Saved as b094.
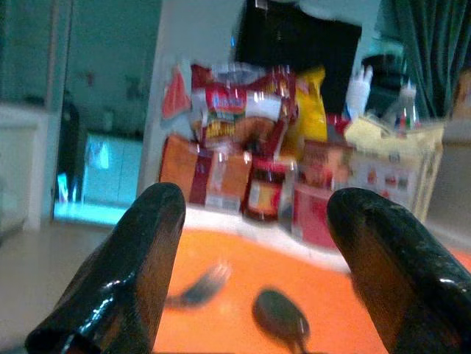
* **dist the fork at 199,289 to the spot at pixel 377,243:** 219 mm
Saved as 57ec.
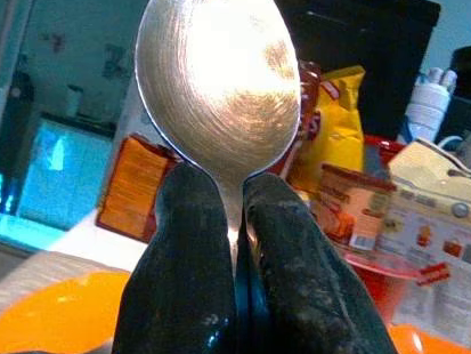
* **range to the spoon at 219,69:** 112 mm
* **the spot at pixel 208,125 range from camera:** 106 mm
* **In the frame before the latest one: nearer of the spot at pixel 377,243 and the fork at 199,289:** the spot at pixel 377,243
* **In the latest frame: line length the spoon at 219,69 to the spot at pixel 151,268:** 62 mm
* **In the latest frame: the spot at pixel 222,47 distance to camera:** 115 mm
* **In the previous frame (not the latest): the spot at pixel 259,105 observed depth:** 544 mm
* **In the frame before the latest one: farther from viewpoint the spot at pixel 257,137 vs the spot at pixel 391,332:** the spot at pixel 257,137
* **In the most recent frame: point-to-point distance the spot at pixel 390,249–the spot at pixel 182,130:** 535 mm
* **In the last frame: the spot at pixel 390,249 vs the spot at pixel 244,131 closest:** the spot at pixel 244,131
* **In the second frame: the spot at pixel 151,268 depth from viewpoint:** 65 mm
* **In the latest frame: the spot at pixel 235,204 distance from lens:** 98 mm
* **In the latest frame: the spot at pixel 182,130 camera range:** 104 mm
